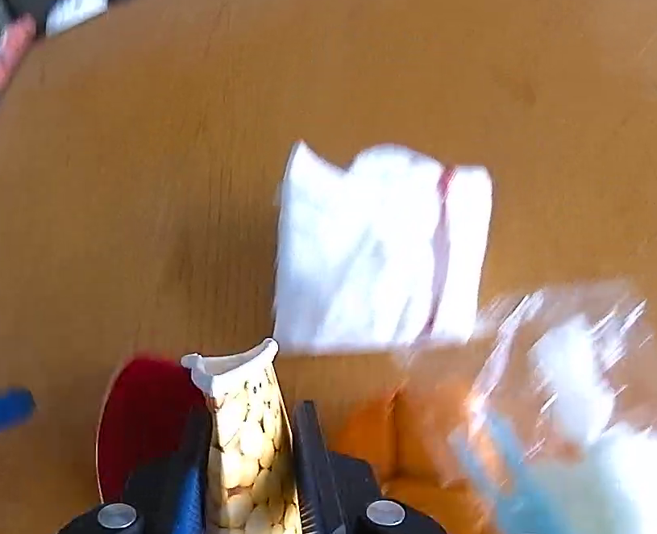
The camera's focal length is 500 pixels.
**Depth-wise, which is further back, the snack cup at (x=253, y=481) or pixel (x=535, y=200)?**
Pixel (x=535, y=200).

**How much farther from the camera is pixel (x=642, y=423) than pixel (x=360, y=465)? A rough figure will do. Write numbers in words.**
Six centimetres.

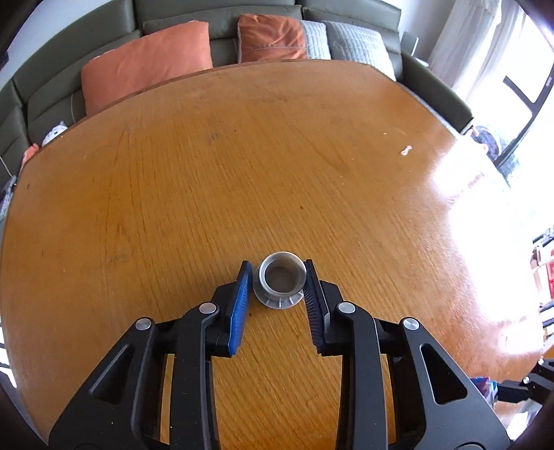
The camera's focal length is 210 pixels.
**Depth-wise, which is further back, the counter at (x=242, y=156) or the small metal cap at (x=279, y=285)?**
The counter.

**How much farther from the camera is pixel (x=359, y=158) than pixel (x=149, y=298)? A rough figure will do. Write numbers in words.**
Seven centimetres.

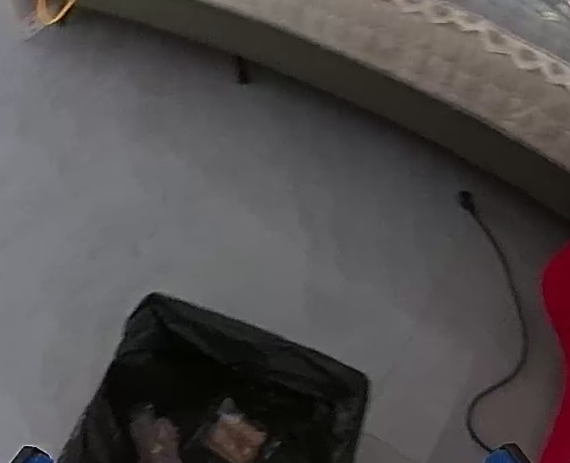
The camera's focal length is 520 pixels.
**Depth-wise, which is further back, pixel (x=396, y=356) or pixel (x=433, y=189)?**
Pixel (x=433, y=189).

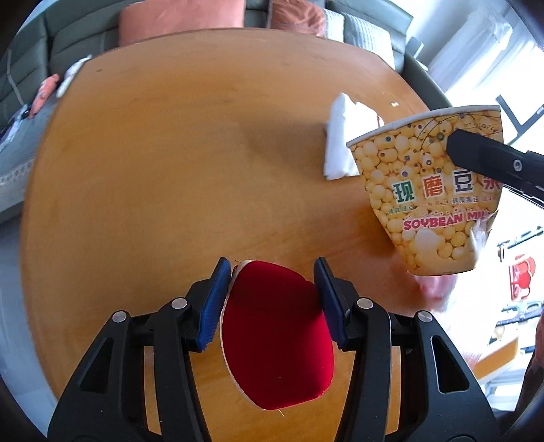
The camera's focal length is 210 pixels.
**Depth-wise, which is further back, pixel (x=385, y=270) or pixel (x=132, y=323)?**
Pixel (x=385, y=270).

